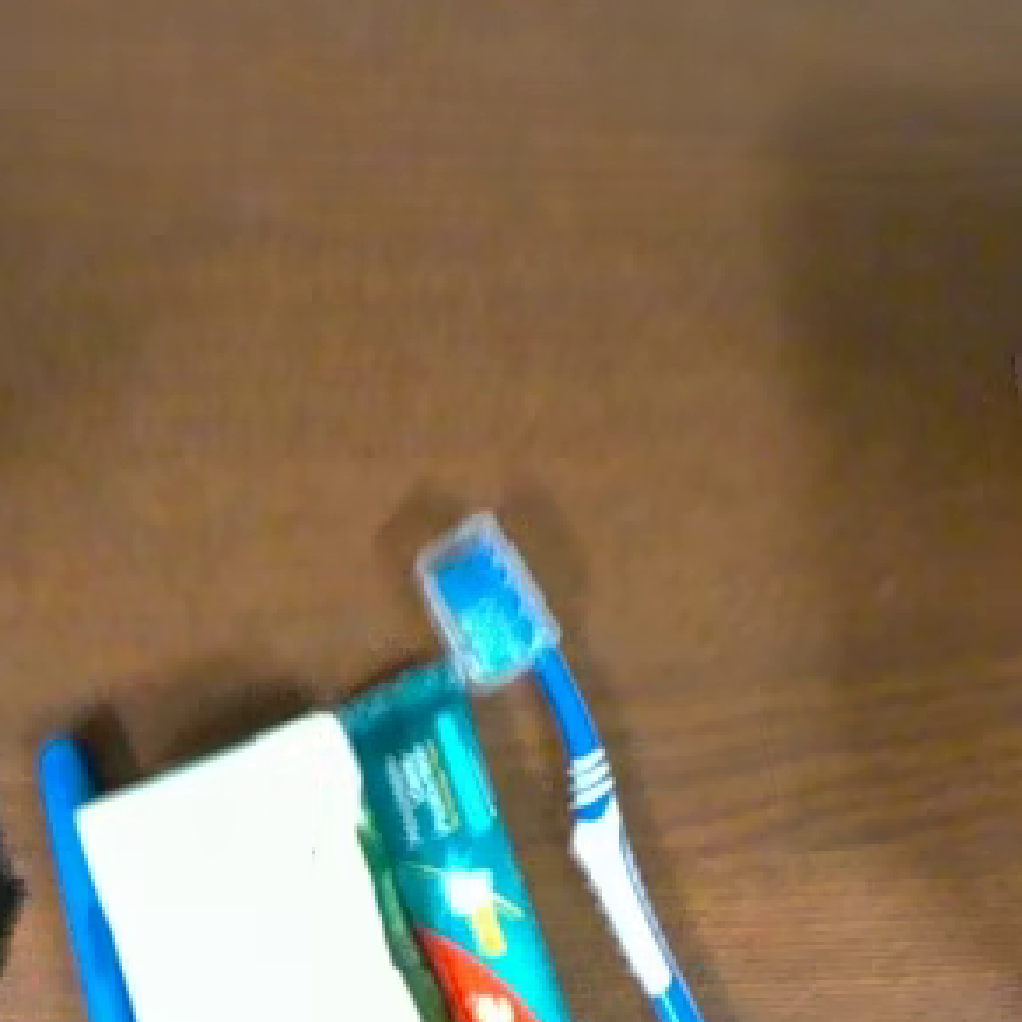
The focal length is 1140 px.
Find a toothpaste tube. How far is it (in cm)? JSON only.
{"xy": [432, 799], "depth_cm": 25.2}
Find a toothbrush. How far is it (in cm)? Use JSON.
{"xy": [477, 586], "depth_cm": 27.0}
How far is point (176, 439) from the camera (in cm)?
29.3
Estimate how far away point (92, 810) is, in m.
0.234
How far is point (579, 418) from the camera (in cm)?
29.9
